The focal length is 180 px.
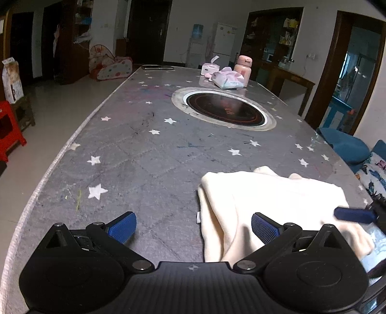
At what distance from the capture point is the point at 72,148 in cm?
25.5

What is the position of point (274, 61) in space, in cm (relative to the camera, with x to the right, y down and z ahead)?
(156.8, -209.7, 275.9)

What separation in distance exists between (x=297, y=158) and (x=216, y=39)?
4396 mm

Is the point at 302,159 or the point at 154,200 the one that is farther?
the point at 302,159

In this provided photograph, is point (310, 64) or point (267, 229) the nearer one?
point (267, 229)

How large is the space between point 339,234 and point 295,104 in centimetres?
297.5

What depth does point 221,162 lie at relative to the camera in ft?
0.943

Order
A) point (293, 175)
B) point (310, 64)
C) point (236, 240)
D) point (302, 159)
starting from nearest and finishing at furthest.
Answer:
point (236, 240)
point (293, 175)
point (302, 159)
point (310, 64)

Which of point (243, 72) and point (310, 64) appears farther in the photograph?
point (310, 64)

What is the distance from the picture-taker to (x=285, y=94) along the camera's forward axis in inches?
102.00

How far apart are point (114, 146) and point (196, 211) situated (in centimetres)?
17.5

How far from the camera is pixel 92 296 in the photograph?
38mm

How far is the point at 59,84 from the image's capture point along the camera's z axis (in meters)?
2.575

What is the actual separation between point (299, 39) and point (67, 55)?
4.166m

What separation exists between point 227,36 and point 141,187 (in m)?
4.661

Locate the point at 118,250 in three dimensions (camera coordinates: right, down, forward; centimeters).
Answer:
(-3.3, 3.5, 6.8)

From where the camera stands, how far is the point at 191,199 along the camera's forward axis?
22.1 cm

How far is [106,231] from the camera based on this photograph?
0.309 ft

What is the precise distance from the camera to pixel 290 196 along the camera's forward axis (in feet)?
0.709

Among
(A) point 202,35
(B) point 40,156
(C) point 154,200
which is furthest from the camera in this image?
(A) point 202,35

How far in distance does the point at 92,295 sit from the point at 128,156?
0.789 feet

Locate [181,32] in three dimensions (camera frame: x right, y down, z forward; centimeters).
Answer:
(-32.0, -349.6, 355.7)

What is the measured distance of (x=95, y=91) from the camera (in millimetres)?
2272
